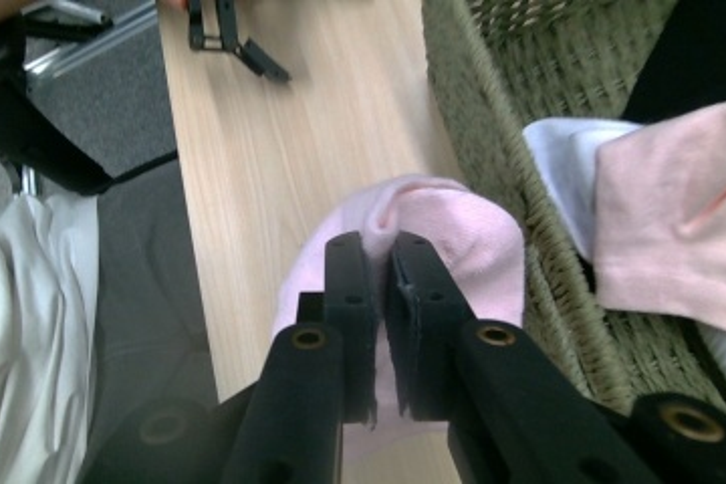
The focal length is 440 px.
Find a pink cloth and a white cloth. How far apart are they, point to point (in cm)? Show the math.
Pink cloth: at (680, 184), depth ≈ 19.3 cm
White cloth: at (3, 277), depth ≈ 36.2 cm
Offset across the image ≈ 43.3 cm
Depth offset = 36.2 − 19.3 = 16.9 cm
Distance = √(offset across the image² + depth offset²) = √(43.3² + 16.9²) = 46.5 cm
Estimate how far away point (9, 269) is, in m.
0.379
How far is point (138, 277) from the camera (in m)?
0.413
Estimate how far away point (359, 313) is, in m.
0.077
